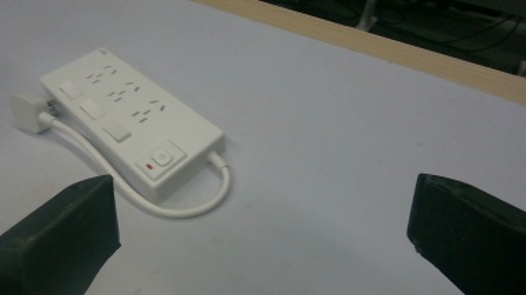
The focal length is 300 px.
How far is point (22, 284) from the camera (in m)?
0.055
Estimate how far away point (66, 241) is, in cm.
6.6
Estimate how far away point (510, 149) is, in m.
0.293
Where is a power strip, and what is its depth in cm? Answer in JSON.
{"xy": [156, 139], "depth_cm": 27.4}
